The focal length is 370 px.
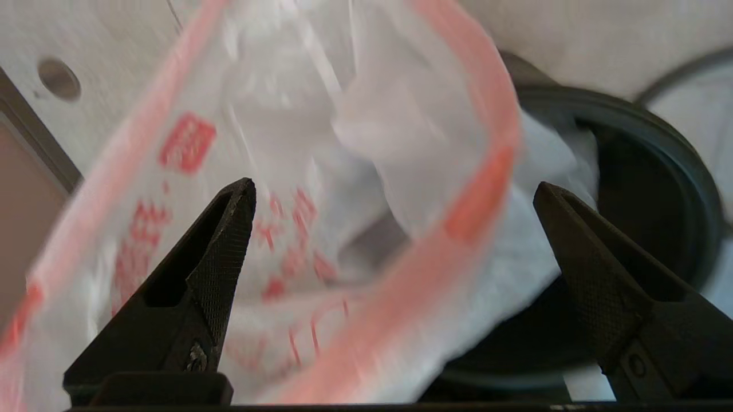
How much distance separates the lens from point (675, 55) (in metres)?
0.403

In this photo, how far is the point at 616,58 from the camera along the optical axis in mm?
412

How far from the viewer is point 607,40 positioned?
0.401 m

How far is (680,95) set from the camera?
0.423 m

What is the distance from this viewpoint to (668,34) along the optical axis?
0.393 metres

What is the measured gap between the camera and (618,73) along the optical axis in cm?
42.1

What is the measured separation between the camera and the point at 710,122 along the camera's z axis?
0.431m

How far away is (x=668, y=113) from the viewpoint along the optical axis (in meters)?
0.437

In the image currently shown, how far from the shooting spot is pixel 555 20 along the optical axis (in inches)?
15.15
